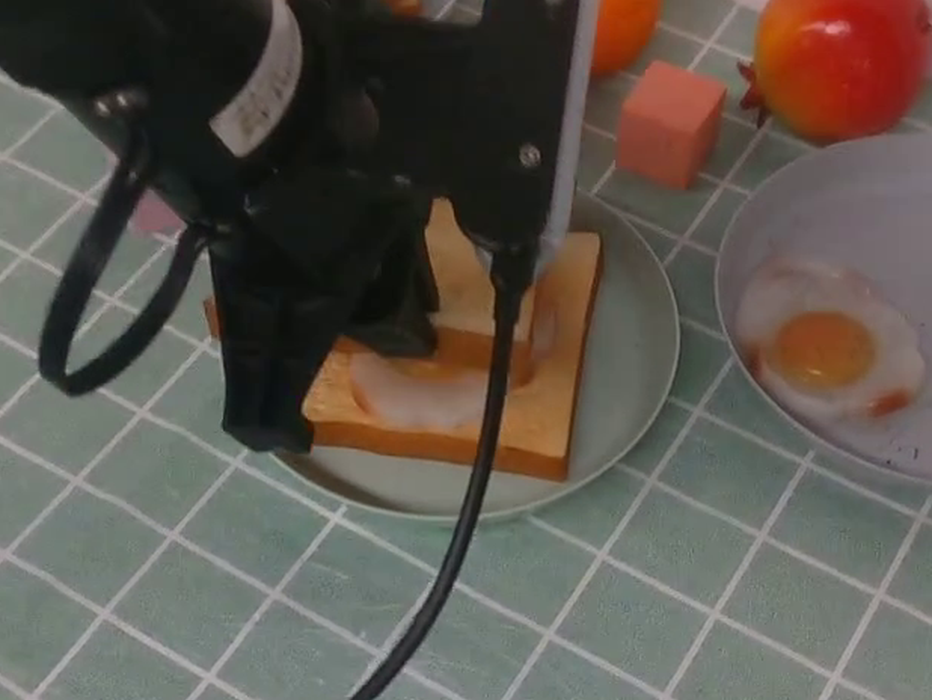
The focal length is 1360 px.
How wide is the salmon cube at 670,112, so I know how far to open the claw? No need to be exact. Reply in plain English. About 4 centimeters, judging by the image.
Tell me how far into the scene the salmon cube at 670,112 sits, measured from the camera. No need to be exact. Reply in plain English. The salmon cube at 670,112 sits about 60 centimeters away.
